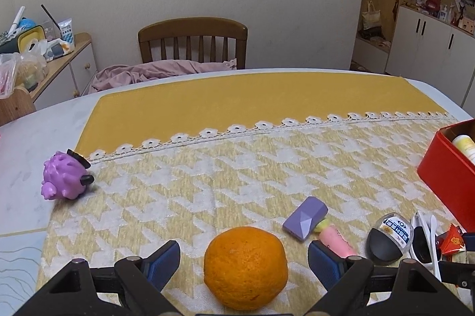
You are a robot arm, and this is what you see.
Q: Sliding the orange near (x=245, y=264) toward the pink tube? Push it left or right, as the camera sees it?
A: right
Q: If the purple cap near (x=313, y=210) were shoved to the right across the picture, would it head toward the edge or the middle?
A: the edge
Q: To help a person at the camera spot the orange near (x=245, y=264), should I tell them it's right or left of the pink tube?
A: left
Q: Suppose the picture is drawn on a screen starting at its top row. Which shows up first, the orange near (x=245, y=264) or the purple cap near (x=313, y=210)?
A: the purple cap
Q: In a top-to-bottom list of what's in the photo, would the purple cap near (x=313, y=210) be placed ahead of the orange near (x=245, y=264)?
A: yes
